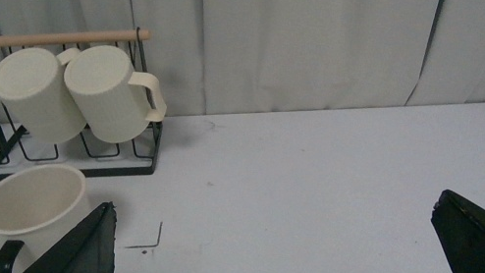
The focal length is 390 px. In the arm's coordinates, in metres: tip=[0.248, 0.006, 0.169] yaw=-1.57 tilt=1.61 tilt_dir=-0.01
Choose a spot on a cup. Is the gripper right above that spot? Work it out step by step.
Cup: at (29, 205)
Spot straight below the gripper: below the image
Offset right in the image ≈ -0.221 m
Offset up in the image ≈ 0.239 m
Image right, in the arm's axes = (cos(yaw), sin(yaw)) = (cos(-1.57), sin(-1.57)) = (0.001, -1.000)
Image up, in the arm's axes = (-sin(yaw), cos(yaw)) = (1.000, 0.001)
Move = offset right * image right + offset up * image up = -0.221 * (0.001, -1.000) + 0.239 * (1.000, 0.001) = (0.239, 0.221) m
Goal = tip + move = (0.248, 0.006) + (0.239, 0.221) = (0.487, 0.227) m
Distance to move = sqrt(0.239^2 + 0.221^2) = 0.326 m
Lined up (within 0.02 m)? 0.326 >= 0.02, so no
